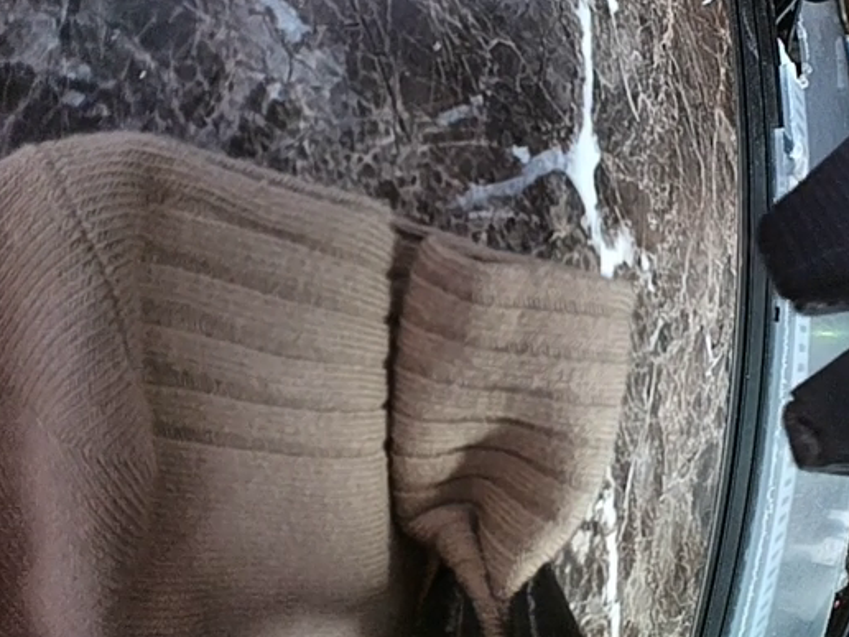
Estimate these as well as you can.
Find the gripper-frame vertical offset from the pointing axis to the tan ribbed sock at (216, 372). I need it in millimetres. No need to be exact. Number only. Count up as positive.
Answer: 51
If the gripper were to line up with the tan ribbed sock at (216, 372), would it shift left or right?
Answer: left
